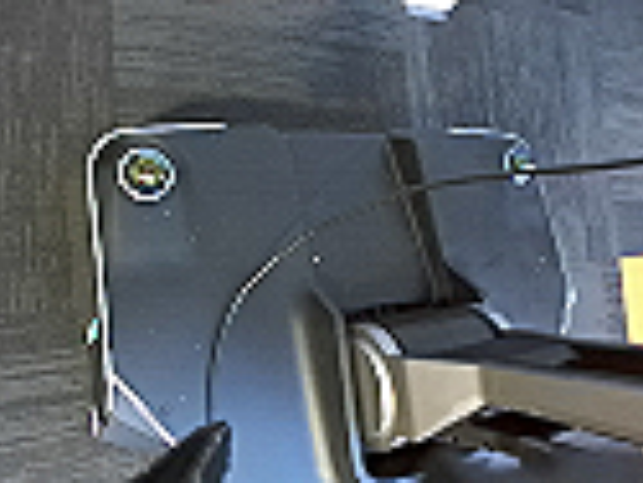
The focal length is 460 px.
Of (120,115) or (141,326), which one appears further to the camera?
(120,115)

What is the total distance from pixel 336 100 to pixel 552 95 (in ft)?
2.129

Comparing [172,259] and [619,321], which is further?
[619,321]

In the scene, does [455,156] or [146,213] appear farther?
[455,156]

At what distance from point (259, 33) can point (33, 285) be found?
0.586 metres

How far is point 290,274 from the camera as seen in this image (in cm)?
51.7

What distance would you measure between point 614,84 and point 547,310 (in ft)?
3.260

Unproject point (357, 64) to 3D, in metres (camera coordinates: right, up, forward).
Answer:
(0.072, 0.361, 0.958)

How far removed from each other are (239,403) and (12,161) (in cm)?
50.0

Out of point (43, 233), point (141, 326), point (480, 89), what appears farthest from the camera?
point (480, 89)

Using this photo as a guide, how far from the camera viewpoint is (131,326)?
426mm

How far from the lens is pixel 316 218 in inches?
23.31

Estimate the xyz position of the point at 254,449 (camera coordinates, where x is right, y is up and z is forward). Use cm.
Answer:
(-6.7, -20.8, 44.9)

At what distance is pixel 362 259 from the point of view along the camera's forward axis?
60.0 cm

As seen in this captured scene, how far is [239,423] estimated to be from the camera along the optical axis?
0.448m

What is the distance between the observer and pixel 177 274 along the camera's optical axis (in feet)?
1.503

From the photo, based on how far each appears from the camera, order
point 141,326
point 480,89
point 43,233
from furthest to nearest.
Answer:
point 480,89
point 43,233
point 141,326

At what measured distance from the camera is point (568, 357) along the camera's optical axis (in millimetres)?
401

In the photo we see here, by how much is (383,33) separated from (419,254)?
57.9 centimetres

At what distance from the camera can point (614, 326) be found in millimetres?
1219

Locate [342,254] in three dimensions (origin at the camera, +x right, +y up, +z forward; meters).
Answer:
(0.025, -0.017, 0.589)

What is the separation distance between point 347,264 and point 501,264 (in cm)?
23.9

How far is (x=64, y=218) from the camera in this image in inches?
26.37
